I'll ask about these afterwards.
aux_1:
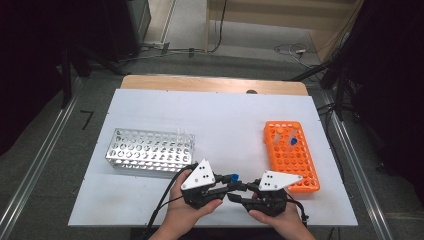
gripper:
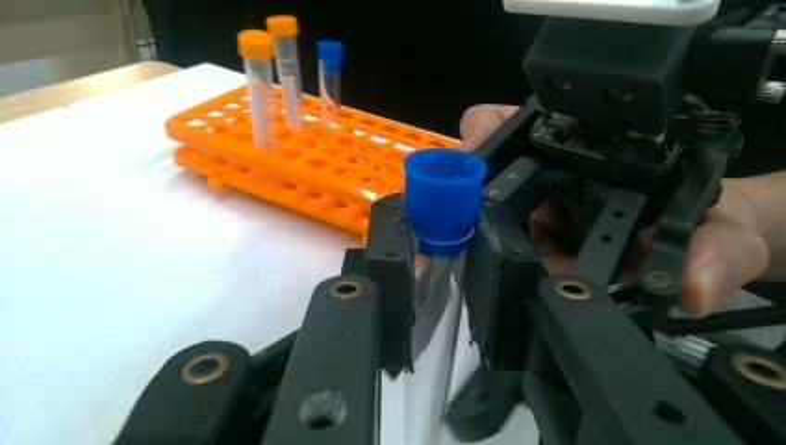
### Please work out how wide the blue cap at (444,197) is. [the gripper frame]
17 millimeters

